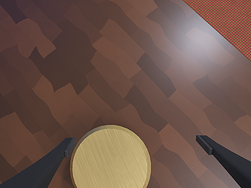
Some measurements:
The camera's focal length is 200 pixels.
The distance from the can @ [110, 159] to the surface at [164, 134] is 74 millimeters.
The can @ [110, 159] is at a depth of 202 millimeters.
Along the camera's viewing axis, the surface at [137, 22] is 265 millimeters out.
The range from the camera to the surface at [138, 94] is 248 millimeters.
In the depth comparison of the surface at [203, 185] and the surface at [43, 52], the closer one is the surface at [203, 185].
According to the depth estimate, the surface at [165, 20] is 263 millimeters from the camera.
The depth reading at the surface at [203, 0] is 958 millimeters.
